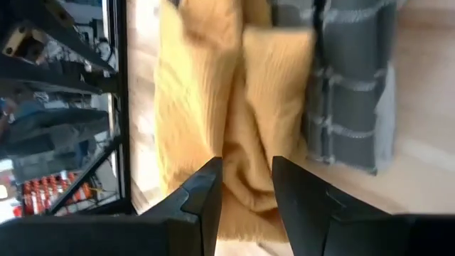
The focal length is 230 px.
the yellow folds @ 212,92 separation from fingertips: 0.054 m
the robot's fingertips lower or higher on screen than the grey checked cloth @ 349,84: lower
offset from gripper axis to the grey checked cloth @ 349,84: 0.054 m right, then 0.035 m up
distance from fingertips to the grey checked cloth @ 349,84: 0.070 m
